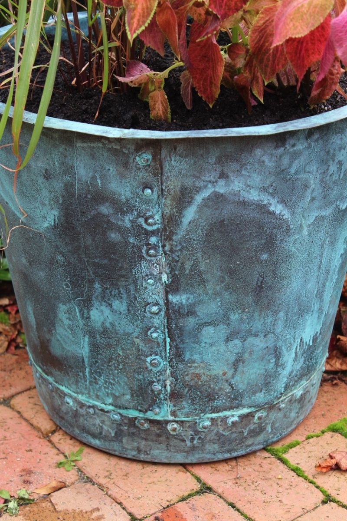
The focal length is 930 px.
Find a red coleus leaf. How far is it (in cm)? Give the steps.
Location: (265, 44)
Edge pixels: (263, 8), (270, 80)
Size in pixels = sqrt((270 - 263)^2 + (80 - 8)^2) = 72 px
Physical size: about 9.7 cm
Distance from the camera = focal length * physical size / size in pixels = 930 * 9.7 / 72 = 125.3 cm
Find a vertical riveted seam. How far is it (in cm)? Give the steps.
Location: (165, 279)
Edge pixels: (161, 140), (169, 417)
Size in pixels = sqrt((169 - 161)^2 + (417 - 140)^2) = 277 px
Physical size: about 40.8 cm
Distance from the camera = focal length * physical size / size in pixels = 930 * 40.8 / 277 = 137.0 cm
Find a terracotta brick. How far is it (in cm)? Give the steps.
Location: (33, 411)
Edge pixels: (18, 394), (51, 432)
Size in pixels = sqrt((51 - 18)^2 + (432 - 394)^2) = 50 px
Physical size: about 9.3 cm
Distance from the camera = focal length * physical size / size in pixels = 930 * 9.3 / 50 = 173.0 cm
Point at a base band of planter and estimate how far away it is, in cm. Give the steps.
Location: (181, 429)
Edge pixels: (47, 412), (295, 425)
Size in pixels = sqrt((295 - 47)^2 + (425 - 412)^2) = 248 px
Physical size: about 41.2 cm
Distance from the camera = focal length * physical size / size in pixels = 930 * 41.2 / 248 = 154.5 cm
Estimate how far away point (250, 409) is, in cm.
152.2
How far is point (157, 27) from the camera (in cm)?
128.2
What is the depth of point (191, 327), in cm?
141.8
